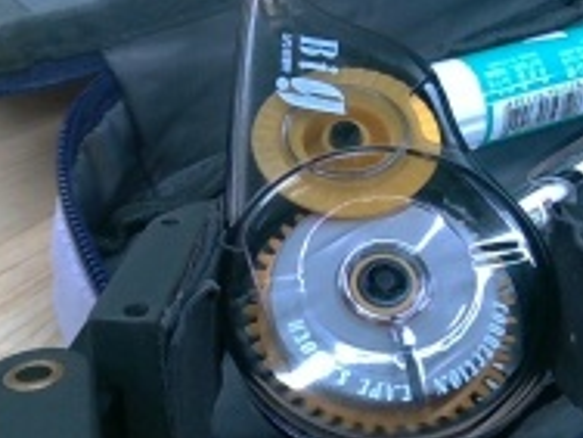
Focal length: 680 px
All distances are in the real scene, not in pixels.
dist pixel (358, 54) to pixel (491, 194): 0.044 m
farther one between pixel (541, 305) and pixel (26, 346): pixel (26, 346)
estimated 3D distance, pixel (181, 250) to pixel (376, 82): 0.056 m
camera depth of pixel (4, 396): 0.067 m
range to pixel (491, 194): 0.100 m
